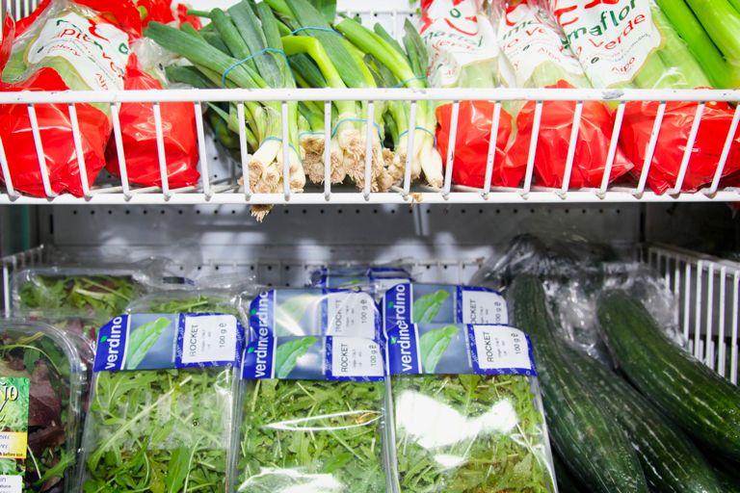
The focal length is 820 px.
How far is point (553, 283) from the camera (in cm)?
100.7
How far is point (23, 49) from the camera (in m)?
0.811
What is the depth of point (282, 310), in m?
0.892
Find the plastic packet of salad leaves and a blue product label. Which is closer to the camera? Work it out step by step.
Plastic packet of salad leaves: pixel (78, 291), depth ≈ 92.5 cm
Blue product label: pixel (169, 342), depth ≈ 79.8 cm
Depths: 79.8 < 92.5
Closer to the camera: blue product label
